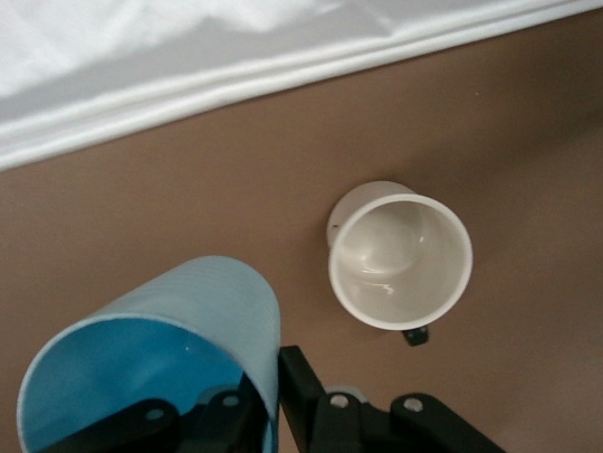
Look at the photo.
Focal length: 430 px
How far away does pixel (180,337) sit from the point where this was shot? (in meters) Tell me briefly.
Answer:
The range from the camera to pixel (180,337) is 0.197 meters.
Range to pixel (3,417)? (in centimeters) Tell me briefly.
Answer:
From the viewpoint of this photo, pixel (3,417) is 40.9 centimeters away.
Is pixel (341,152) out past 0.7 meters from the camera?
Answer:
No
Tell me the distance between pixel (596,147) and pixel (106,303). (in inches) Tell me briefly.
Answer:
Measured in 3D, the distance from pixel (596,147) to pixel (106,303) is 17.0 inches.
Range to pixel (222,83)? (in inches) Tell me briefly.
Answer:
The depth of pixel (222,83) is 12.8 inches.
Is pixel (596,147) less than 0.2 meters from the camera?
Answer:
No
